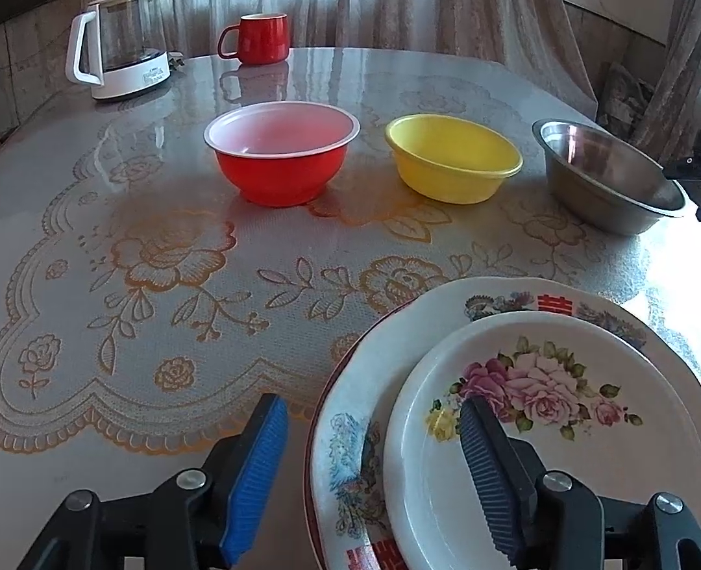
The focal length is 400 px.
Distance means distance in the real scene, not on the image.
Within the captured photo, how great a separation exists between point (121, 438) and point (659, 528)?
0.202 metres

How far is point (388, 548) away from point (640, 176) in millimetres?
416

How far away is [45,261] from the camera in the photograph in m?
0.236

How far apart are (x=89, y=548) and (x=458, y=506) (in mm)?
134

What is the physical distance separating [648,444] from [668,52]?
2570 millimetres

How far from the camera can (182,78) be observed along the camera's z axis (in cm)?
54.0

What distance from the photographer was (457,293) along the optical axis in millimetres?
181

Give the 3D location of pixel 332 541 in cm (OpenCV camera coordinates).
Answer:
(-0.6, 7.5, 10.0)

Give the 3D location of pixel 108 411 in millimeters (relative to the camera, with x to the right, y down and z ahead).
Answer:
(-121, 61, 165)

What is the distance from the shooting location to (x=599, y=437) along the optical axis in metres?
0.152

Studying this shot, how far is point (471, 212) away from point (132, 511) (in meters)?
0.297

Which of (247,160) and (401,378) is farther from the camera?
(247,160)

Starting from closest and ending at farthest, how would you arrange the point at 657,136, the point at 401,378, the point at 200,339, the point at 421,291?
the point at 401,378, the point at 200,339, the point at 421,291, the point at 657,136

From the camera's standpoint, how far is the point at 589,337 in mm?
170

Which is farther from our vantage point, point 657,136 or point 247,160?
point 657,136

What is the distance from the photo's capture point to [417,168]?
0.287 meters

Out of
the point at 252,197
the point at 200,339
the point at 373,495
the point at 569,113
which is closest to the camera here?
the point at 373,495

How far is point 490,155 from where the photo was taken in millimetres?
330

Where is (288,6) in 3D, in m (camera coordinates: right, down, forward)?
(-0.285, -1.209, 1.417)

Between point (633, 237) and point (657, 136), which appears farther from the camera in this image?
point (657, 136)

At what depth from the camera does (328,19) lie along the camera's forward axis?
4.915 ft

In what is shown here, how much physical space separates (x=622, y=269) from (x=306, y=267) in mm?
250

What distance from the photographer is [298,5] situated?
1.422 metres
